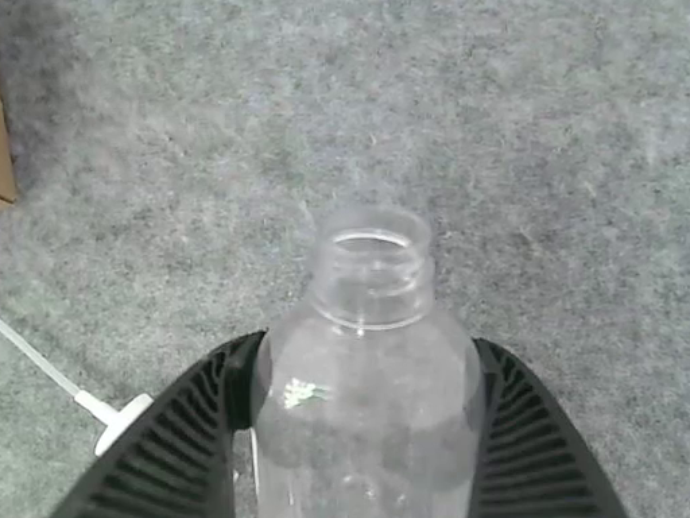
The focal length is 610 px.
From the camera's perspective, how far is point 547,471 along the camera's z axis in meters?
0.09

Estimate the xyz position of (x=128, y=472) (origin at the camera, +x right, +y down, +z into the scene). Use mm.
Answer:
(-32, 32, 92)

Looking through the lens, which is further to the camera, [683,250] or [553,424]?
[683,250]

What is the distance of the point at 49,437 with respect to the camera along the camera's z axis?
0.690 feet

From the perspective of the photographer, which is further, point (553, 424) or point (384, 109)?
point (384, 109)

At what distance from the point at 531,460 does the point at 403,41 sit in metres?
0.18

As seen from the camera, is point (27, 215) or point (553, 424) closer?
point (553, 424)

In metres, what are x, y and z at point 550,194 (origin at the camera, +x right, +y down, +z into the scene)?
(0.075, -0.023, 0.221)

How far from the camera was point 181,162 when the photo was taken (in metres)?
0.23

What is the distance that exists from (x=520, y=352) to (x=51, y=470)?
0.539 feet

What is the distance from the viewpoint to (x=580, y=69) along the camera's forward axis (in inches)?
9.06

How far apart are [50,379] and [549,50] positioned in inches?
8.60

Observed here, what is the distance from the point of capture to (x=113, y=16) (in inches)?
9.45

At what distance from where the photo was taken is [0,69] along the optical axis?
9.30 inches

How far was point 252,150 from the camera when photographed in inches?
8.96

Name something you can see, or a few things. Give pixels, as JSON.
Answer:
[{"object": "open-necked bottle", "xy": [369, 270]}]

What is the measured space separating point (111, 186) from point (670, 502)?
22.3cm

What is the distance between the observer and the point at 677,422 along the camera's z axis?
0.20m
